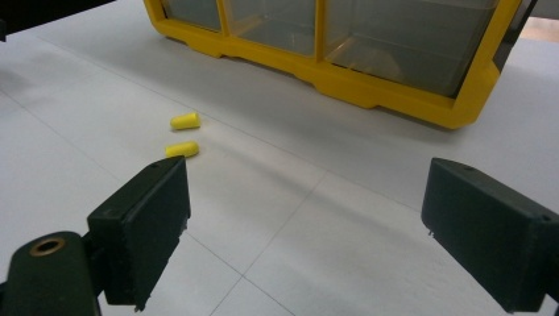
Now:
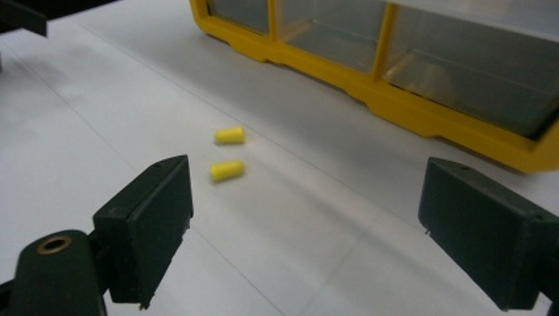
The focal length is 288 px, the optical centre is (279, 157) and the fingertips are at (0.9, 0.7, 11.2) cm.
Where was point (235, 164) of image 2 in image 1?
[190, 145]
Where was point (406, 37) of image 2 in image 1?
[345, 22]
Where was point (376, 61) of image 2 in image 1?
[316, 43]
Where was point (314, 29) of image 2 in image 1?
[265, 24]
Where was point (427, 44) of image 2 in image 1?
[367, 27]
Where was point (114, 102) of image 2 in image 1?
[72, 102]
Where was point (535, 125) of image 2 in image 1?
[455, 86]
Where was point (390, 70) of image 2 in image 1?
[332, 52]
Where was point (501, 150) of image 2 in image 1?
[429, 111]
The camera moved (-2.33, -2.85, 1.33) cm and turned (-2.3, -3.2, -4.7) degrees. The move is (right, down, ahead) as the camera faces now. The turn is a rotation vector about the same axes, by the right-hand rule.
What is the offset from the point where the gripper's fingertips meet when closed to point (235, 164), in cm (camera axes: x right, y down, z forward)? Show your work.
In image 1: (190, 145)
Lens distortion: small
Without the rotation = (190, 145) rotated by (2.3, 3.2, 4.7) degrees = (209, 127)
Shift in y = 127 − 164 = -37 px
Pixels from centre = 127 − 157 = -30 px
Depth = (focal length × move down − pixels from centre × move ahead) / shift = (288 × (-2.85) − (-30) × 1.33) / (-37) = (-820.8 − (-39.9)) / (-37) = -780.9 / (-37) = 21.1 cm
Right of the camera = (x − centre x) × depth / focal length = (235 − 279) × 21.1 / 288 = -3.2 cm
Down from the camera = (y − centre y) × depth / focal length = (164 − 157) × 21.1 / 288 = 0.5 cm
Offset = (right, down, depth) − fingertips = (-3.2, 0.5, 21.1) − (0.9, 0.7, 11.2) = (-4.1, -0.2, 9.9) cm
Is that point where the fingertips would close? no
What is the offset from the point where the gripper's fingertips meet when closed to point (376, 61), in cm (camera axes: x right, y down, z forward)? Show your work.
In image 1: (316, 43)
Lens distortion: small
Without the rotation = (316, 43) rotated by (2.3, 3.2, 4.7) degrees = (343, 32)
Shift in x = 343 − 376 = -33 px
Pixels from centre = 343 − 279 = 64 px
Depth = (focal length × move right − pixels from centre × move ahead) / shift = (288 × (-2.33) − 64 × 1.33) / (-33) = (-671.04 − 85.12) / (-33) = -756.16 / (-33) = 22.9 cm
Right of the camera = (x − centre x) × depth / focal length = (376 − 279) × 22.9 / 288 = 7.7 cm
Down from the camera = (y − centre y) × depth / focal length = (61 − 157) × 22.9 / 288 = -7.6 cm
Offset = (right, down, depth) − fingertips = (7.7, -7.6, 22.9) − (0.9, 0.7, 11.2) = (6.8, -8.3, 11.7) cm
Is that point where the fingertips would close? no
